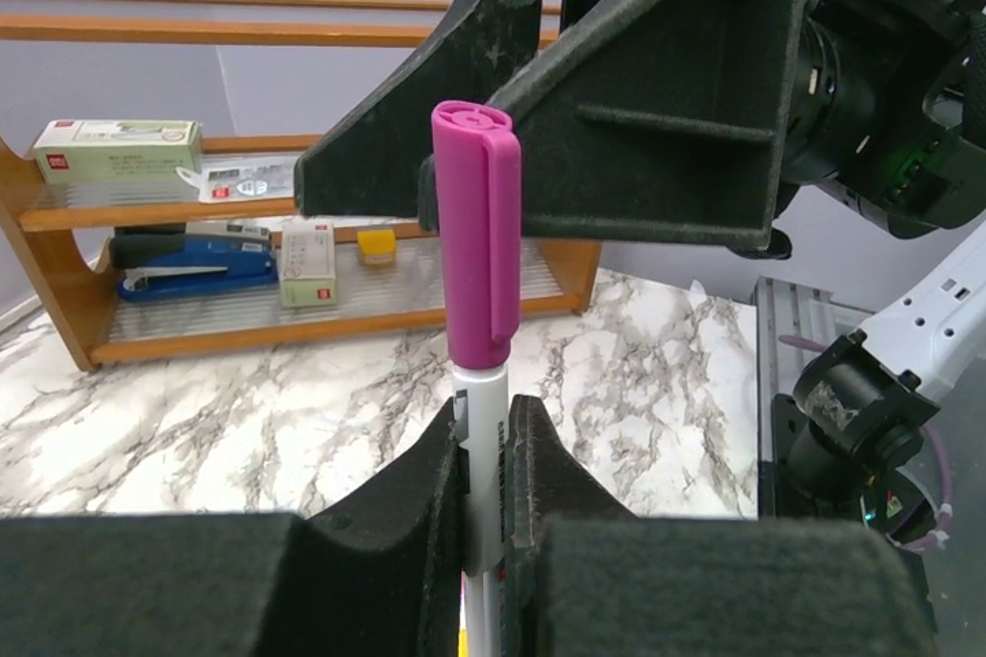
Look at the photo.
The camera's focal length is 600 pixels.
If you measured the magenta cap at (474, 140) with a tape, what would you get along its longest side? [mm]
42 mm end to end.
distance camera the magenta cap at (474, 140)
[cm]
It's roughly 8.2 cm from the lens.
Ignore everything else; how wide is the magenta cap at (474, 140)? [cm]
roughly 1.2 cm
